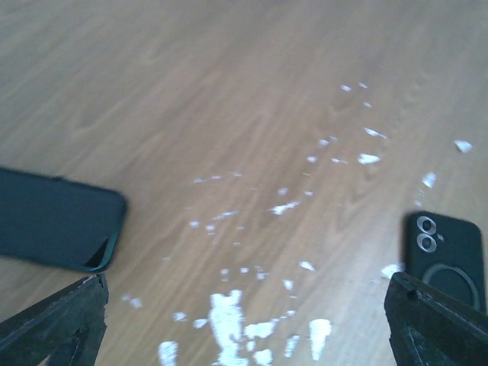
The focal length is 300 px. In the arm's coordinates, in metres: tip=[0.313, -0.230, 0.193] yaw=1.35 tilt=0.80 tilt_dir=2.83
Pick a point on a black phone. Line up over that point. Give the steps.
Black phone: pixel (59, 223)
Where the gripper would land: (227, 295)
Gap right in the image: about -0.148 m
Gap up in the image: about 0.060 m
Image right, in the arm's axes = (cos(yaw), sin(yaw)) = (cos(1.35), sin(1.35)) = (0.219, 0.976)
Image up, in the arm's axes = (-sin(yaw), cos(yaw)) = (-0.976, 0.219)
Move = gap right * image right + gap up * image up = -0.148 * (0.219, 0.976) + 0.060 * (-0.976, 0.219) = (-0.091, -0.131) m
Target = tip + move = (0.313, -0.230) + (-0.091, -0.131) = (0.222, -0.361) m
Length of the move = sqrt((-0.091)^2 + (-0.131)^2) = 0.160 m
Already lined up (within 0.02 m)? 0.160 >= 0.02, so no
